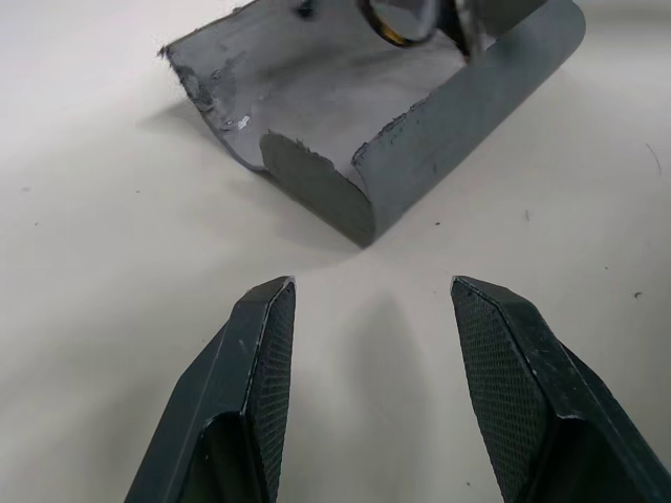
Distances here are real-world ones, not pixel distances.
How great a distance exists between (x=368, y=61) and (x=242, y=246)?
122mm

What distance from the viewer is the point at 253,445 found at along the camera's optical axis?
6.3 centimetres

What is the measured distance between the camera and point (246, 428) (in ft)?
0.199

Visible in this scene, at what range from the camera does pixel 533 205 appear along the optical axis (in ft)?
0.491

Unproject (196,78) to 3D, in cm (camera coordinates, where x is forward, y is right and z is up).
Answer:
(17.9, -6.1, 7.7)

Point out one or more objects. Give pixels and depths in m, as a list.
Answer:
- case (420,127): 0.136 m

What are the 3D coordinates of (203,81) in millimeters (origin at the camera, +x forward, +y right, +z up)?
(181, -59, 76)

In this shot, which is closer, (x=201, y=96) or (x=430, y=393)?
(x=430, y=393)

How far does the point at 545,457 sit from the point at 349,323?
7.1 centimetres

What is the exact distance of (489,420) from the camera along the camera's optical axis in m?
0.082

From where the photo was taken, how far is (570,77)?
0.192 m

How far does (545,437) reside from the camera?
2.39 inches

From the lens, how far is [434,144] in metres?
0.142

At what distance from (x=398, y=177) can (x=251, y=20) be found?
0.115 metres

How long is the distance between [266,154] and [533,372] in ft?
0.408

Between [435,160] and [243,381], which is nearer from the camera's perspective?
[243,381]

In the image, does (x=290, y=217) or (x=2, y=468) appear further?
(x=290, y=217)

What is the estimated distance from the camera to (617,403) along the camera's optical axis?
0.061 m
